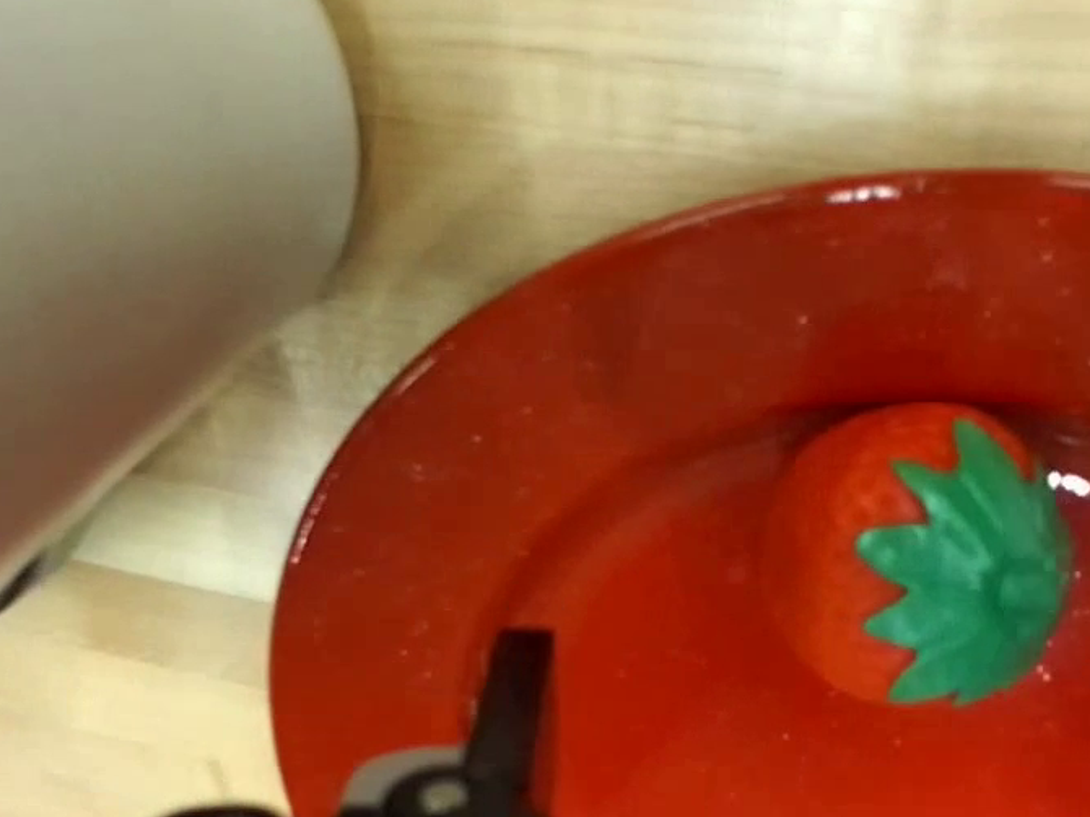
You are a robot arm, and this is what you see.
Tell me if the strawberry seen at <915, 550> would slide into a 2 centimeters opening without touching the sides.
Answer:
No.
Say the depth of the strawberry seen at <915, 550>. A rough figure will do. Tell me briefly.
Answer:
The strawberry seen at <915, 550> sits 0.16 meters from the camera.
